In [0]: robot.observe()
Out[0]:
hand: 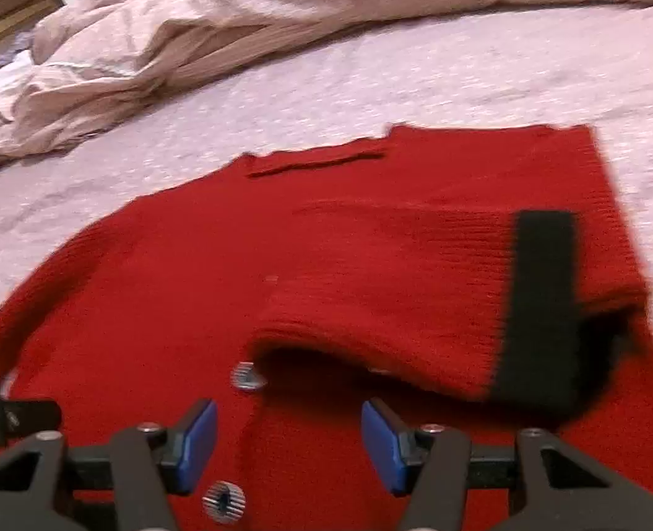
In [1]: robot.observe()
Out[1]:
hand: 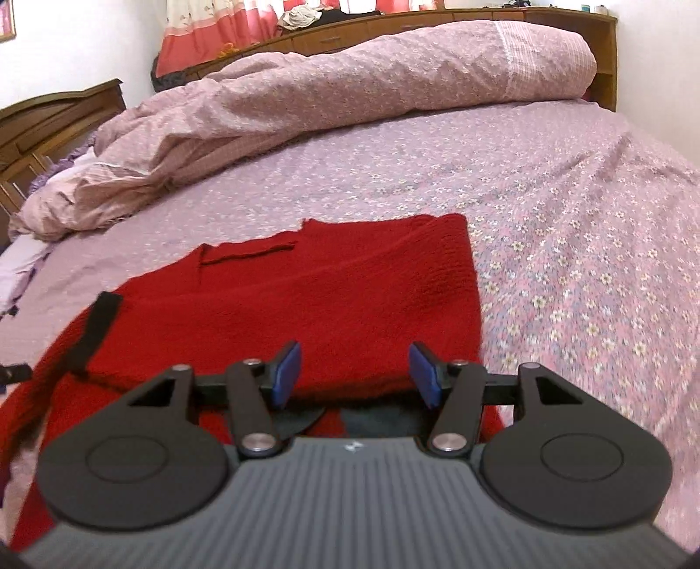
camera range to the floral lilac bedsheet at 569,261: 9.2 inches.
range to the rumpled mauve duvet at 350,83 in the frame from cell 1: 21.5 inches.
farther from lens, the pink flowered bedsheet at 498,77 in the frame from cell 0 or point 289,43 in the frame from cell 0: Point 289,43 in the frame from cell 0.
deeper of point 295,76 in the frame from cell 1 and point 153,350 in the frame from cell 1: Point 295,76 in the frame from cell 1.
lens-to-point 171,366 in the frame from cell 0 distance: 10.5 inches.
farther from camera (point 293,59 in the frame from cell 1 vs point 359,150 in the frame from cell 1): Point 293,59 in the frame from cell 1.
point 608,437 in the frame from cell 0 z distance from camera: 6.6 inches.
